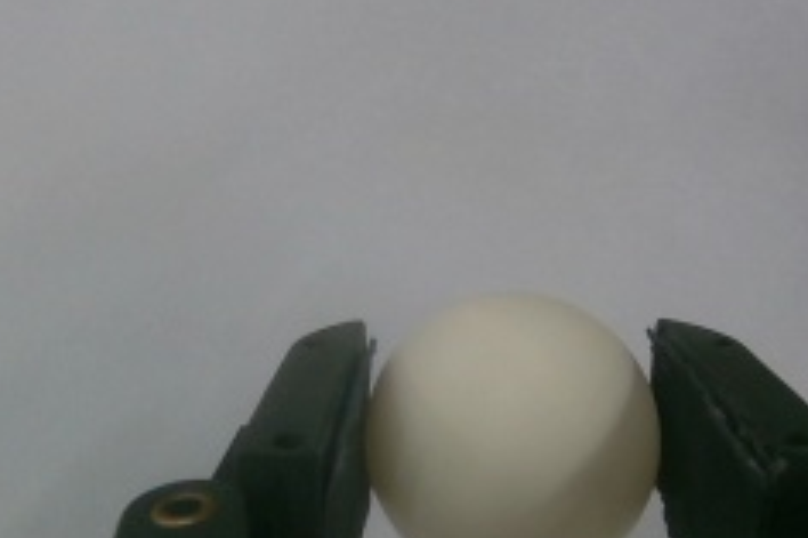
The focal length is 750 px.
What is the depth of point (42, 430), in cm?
15.9
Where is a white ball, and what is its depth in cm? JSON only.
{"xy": [511, 440], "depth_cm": 7.7}
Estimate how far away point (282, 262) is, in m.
0.19
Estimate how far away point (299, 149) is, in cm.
21.0
